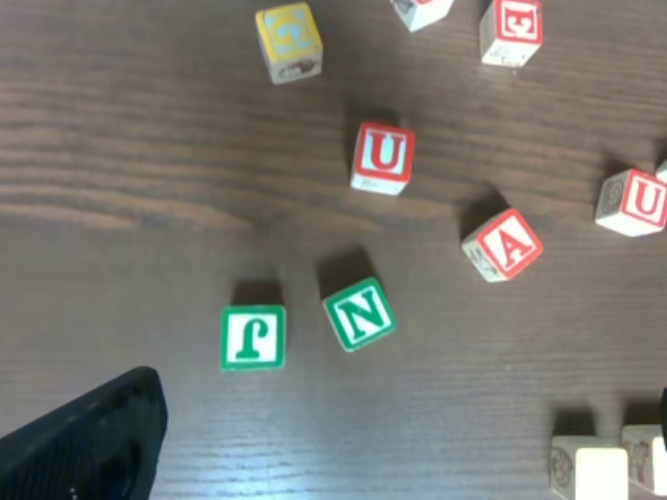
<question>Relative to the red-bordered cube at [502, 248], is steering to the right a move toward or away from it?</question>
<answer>toward</answer>
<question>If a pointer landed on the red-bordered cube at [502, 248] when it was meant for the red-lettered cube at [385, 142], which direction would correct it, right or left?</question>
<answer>left</answer>
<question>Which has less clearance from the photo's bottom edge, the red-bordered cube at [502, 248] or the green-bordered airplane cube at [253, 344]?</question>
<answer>the green-bordered airplane cube</answer>
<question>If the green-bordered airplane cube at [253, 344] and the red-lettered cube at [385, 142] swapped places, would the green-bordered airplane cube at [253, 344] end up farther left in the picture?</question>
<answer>no</answer>
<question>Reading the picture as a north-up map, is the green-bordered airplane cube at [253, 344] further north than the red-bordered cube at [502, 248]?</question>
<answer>no</answer>
